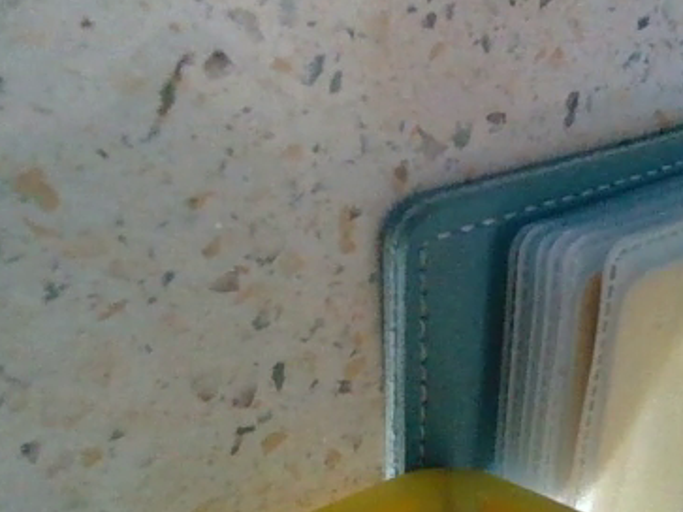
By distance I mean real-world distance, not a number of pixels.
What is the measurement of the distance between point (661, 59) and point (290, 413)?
0.211ft

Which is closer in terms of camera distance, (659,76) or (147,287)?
(147,287)

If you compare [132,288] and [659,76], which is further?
[659,76]

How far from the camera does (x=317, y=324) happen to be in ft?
0.250

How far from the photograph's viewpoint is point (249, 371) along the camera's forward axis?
0.074m

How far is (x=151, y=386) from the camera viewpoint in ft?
0.225

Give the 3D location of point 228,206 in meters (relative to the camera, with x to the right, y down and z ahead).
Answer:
(-0.010, -0.004, 0.066)

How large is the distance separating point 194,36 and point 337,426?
44 millimetres

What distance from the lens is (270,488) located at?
81mm

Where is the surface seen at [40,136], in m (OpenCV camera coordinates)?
(-0.022, -0.009, 0.057)

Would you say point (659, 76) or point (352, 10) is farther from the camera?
point (659, 76)

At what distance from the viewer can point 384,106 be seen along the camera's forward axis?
0.071m

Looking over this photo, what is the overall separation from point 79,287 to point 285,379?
2.3 cm

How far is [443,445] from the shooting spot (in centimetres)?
8.7

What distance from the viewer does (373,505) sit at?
0.264 feet

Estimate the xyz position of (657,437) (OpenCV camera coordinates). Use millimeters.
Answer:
(41, 24, 91)

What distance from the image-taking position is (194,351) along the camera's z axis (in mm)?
70

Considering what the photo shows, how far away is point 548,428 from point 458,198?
2.9cm

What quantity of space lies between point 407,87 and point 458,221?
0.015 meters

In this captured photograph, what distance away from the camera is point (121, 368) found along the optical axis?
67 millimetres
